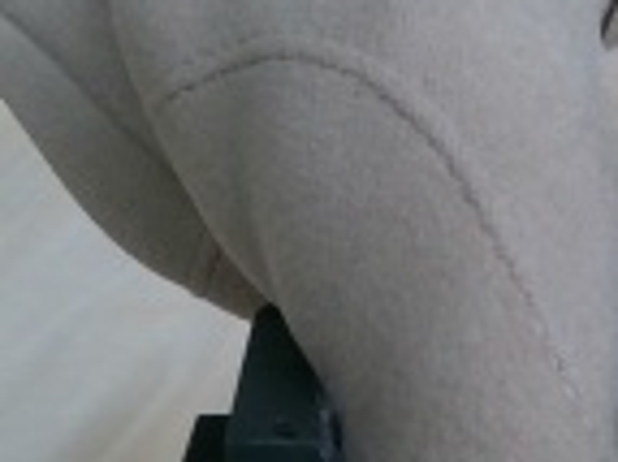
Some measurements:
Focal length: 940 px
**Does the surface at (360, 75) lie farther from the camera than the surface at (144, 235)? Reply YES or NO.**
NO.

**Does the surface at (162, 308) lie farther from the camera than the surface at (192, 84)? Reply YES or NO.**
YES.

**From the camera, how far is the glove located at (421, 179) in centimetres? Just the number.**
8.3

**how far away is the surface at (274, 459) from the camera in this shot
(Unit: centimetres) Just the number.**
7.7

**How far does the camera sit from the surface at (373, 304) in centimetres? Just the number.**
8.3

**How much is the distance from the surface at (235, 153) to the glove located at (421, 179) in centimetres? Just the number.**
2.0

